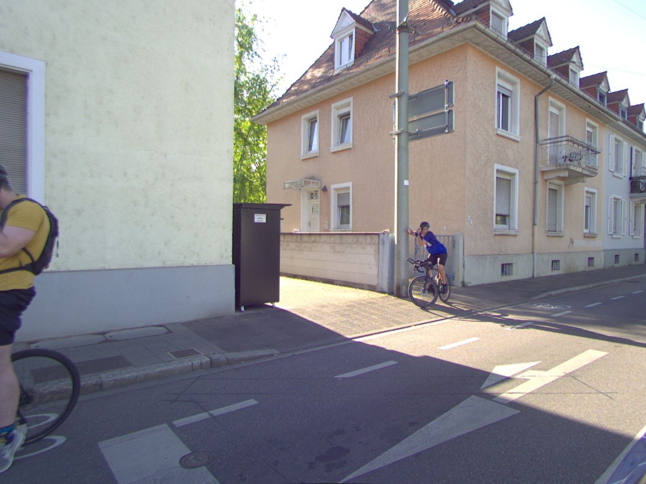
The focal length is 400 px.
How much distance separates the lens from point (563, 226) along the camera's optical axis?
54.9ft

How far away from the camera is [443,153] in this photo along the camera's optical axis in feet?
41.4

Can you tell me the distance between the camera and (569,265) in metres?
16.9

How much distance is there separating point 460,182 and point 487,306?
4.48m

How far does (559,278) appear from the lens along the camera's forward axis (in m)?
14.0

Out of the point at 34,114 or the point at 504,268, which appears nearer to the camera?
the point at 34,114

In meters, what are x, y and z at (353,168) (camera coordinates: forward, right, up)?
(15.85, 1.20, 2.80)

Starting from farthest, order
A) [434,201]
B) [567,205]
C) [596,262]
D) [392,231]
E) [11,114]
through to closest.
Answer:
[596,262], [567,205], [434,201], [392,231], [11,114]

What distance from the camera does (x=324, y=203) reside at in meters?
17.4

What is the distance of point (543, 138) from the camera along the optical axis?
49.6 ft

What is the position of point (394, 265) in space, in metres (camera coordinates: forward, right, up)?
(9.94, 1.78, -0.57)

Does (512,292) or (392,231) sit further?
(512,292)

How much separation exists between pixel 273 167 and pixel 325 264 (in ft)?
33.1

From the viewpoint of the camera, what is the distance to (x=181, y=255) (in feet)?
22.0

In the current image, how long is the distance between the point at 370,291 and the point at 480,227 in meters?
4.90

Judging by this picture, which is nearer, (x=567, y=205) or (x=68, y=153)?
(x=68, y=153)

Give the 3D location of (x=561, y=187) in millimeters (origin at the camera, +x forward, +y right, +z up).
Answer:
(16754, 10122, 2239)

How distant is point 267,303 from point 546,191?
12.8 metres

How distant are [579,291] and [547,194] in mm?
5223

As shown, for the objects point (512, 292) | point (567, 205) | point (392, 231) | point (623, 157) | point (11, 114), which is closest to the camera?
point (11, 114)

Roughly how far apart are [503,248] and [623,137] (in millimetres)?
14784

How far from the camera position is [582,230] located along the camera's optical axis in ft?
58.8

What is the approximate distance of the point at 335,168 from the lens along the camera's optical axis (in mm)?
16710
